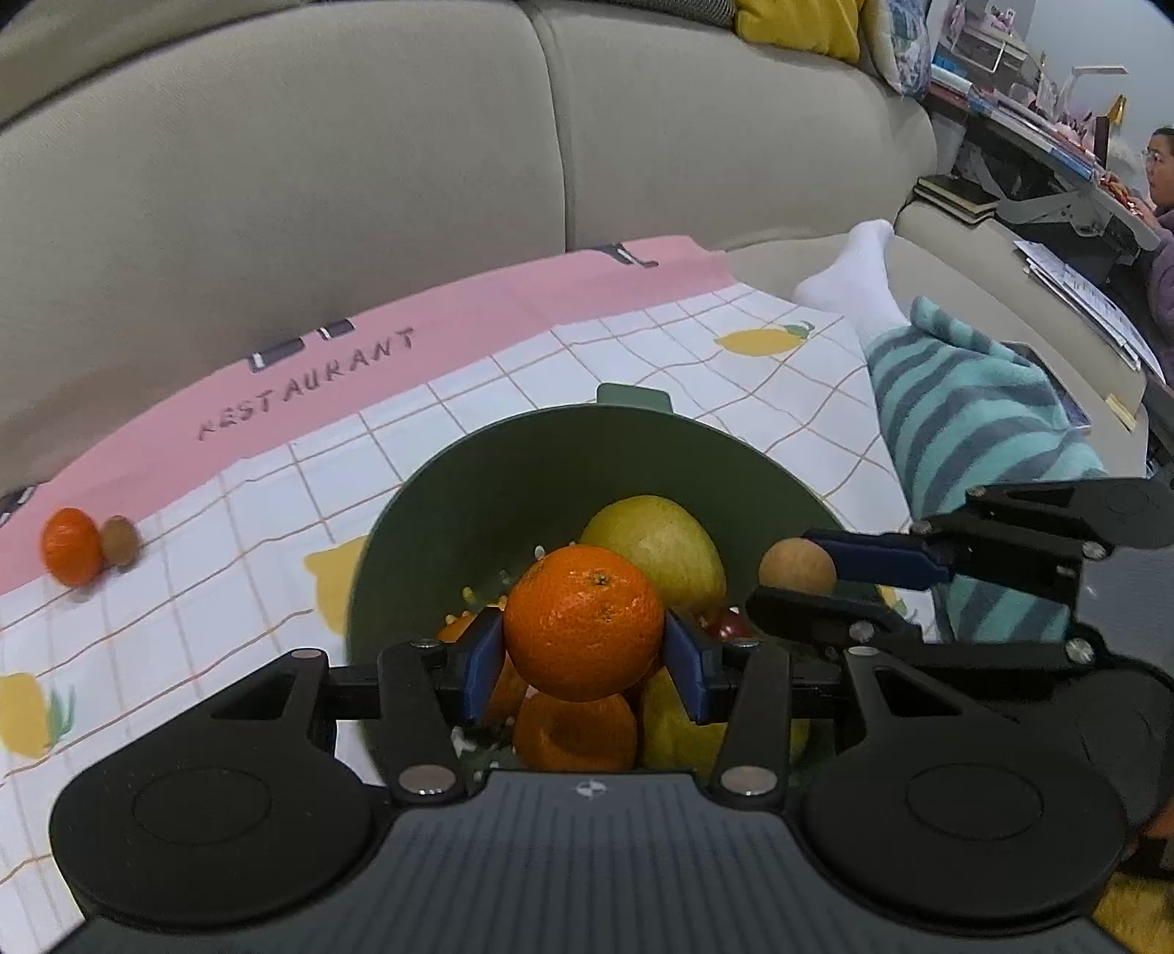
Question: Which side of the orange at x=585, y=617, right or left as the camera sees it, would you poke so that it slides closer to the small brown round fruit at x=797, y=564?
A: left
B: right
Answer: A: left

Question: Suppose the orange at x=585, y=617 gets packed so it sits right over the small brown round fruit at x=797, y=564. In the photo, does the orange at x=585, y=617 move left or right?
A: right
B: left
Answer: A: right

